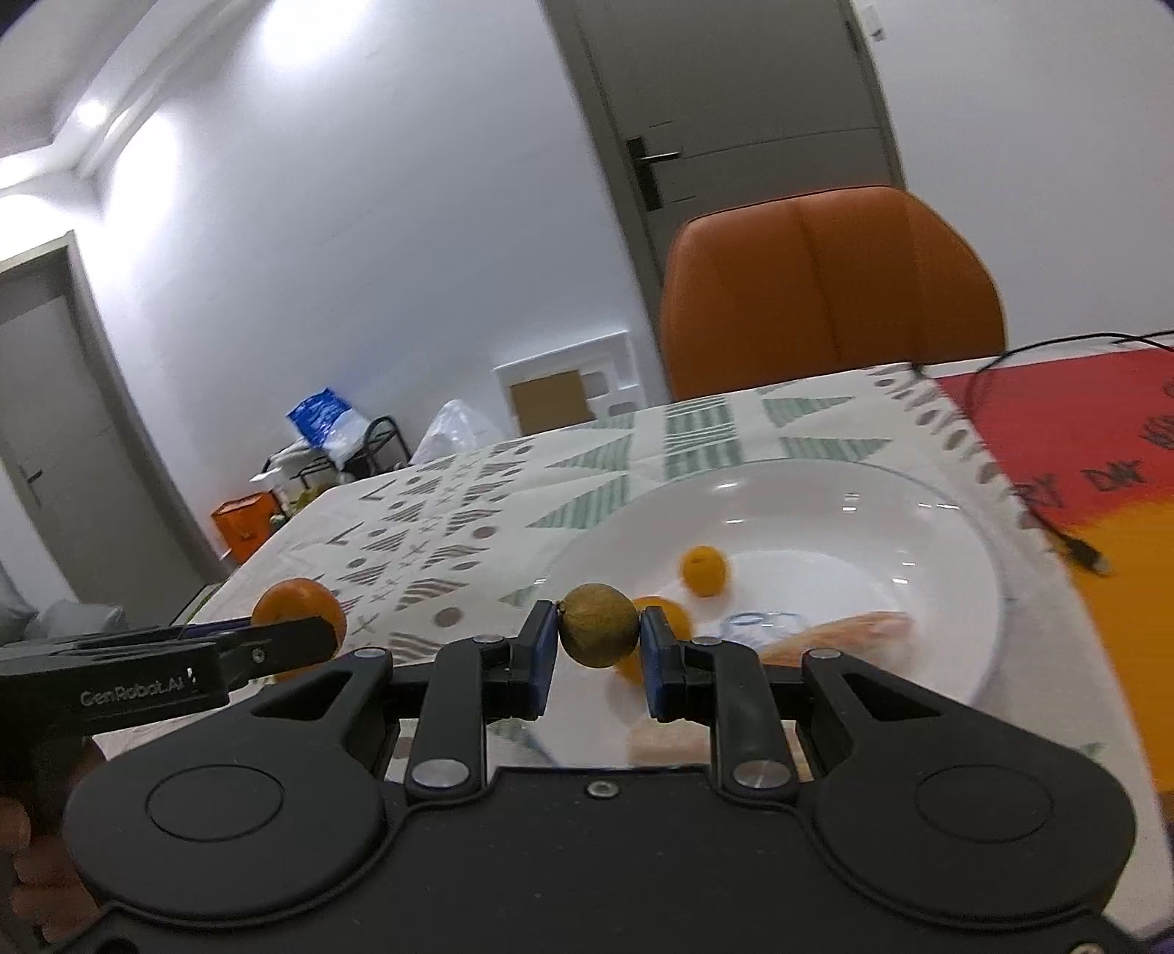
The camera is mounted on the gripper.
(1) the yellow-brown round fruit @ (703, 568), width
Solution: 23 mm
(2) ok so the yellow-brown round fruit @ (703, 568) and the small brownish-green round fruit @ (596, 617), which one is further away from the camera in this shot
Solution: The yellow-brown round fruit
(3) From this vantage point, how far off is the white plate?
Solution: 264 mm
